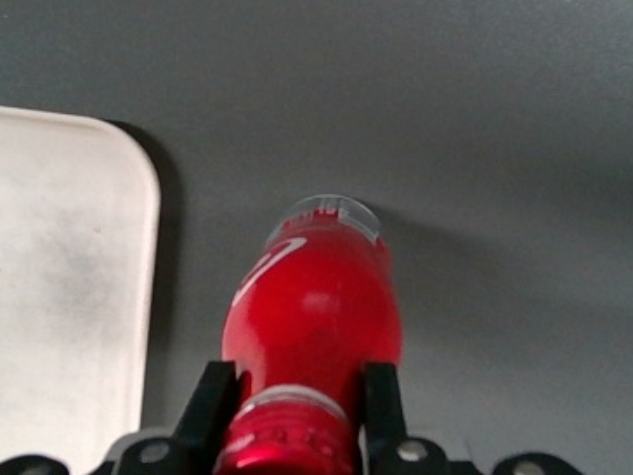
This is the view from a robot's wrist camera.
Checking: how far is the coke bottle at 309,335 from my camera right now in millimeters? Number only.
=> 158
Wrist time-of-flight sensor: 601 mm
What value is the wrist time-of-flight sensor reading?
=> 601 mm
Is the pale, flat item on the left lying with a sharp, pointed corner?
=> No, its corner is rounded.
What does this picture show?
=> A black two-fingered gripper is around the capped end of a red bottle on a dark grey surface, with a pale tray-like item to the left.
